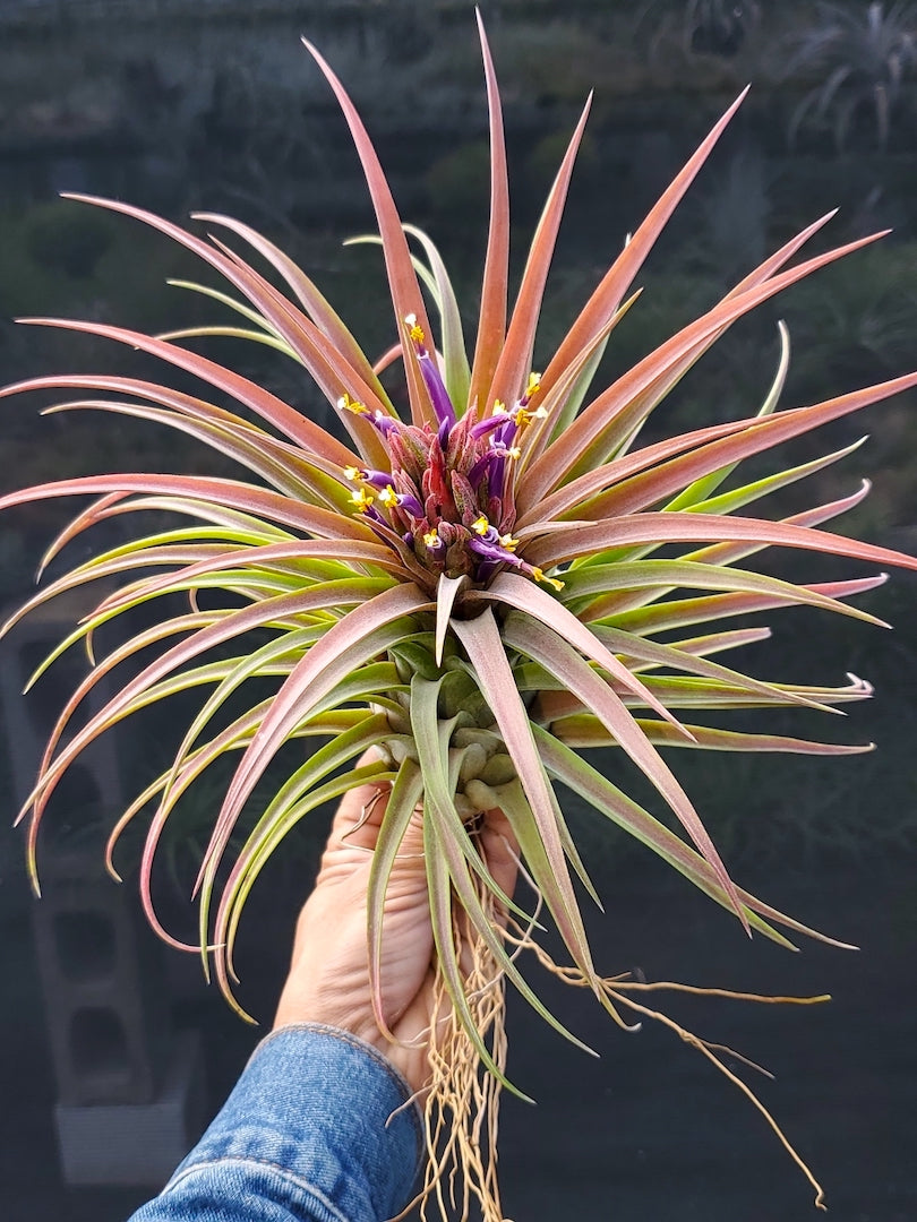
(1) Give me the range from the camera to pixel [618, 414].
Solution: about 51.7 cm
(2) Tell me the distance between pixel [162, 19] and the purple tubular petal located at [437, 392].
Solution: about 40.4 cm
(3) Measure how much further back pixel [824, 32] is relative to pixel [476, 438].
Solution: about 24.1 cm
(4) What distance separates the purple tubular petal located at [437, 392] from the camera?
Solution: about 50.6 cm
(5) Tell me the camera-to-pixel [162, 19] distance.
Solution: about 75.8 cm
